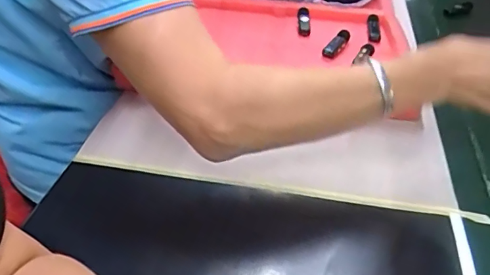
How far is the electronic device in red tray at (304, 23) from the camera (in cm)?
68.7
